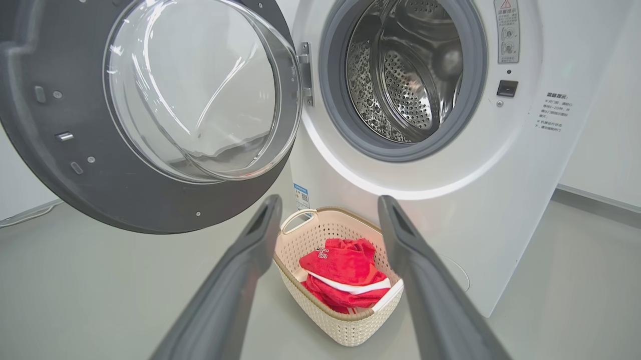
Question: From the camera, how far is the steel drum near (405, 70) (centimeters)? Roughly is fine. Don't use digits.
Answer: forty-six centimetres

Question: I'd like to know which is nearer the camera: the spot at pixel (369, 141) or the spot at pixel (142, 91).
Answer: the spot at pixel (142, 91)

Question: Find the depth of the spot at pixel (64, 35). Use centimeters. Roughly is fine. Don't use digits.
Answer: twenty-three centimetres

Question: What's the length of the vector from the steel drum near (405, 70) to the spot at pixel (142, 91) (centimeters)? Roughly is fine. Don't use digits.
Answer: forty-three centimetres

